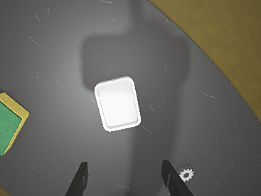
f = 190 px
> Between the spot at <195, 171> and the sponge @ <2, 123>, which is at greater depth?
spot at <195, 171>
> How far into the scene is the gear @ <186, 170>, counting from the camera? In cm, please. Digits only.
37.5
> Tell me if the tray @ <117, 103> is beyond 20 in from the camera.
nope
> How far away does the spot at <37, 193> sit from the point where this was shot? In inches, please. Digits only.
14.9
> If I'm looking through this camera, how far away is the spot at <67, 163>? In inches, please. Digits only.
14.2
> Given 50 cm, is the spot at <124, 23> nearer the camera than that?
yep
